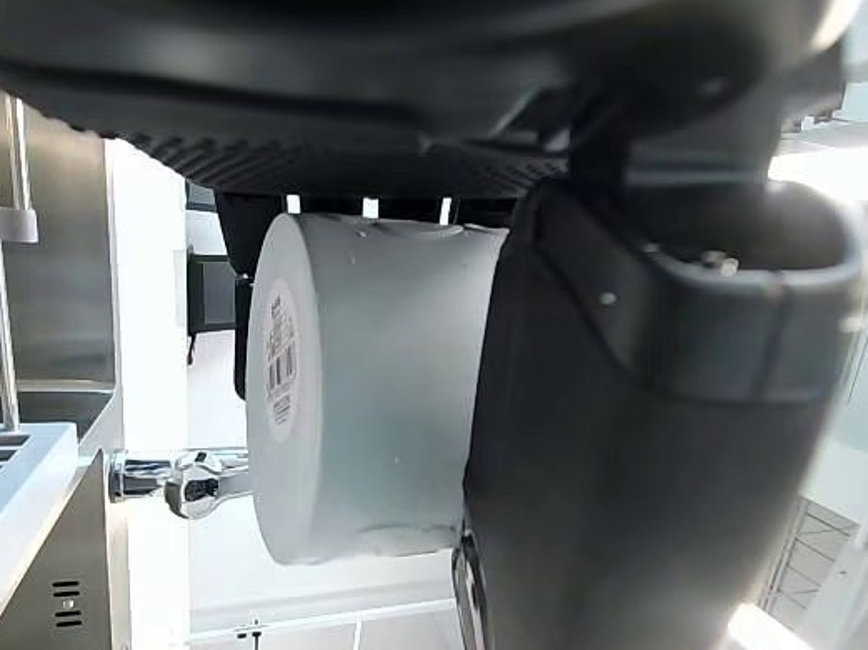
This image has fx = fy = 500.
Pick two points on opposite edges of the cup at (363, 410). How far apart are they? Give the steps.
Physical size ~ 5.4 cm
Edge pixels: (350, 557), (381, 220)
Size in the image = sqrt((381 - 350)**2 + (557 - 220)**2) = 338 px
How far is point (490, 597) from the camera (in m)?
0.068
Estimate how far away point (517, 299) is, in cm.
5.9
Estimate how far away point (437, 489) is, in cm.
7.5
